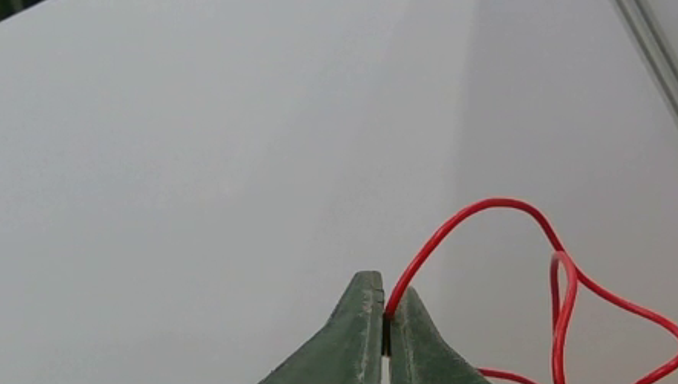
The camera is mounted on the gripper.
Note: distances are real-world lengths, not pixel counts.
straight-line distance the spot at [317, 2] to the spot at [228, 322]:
14.5 inches
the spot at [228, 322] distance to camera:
27.3 inches
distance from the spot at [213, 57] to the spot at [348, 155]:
7.1 inches
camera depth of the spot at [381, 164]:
30.3 inches
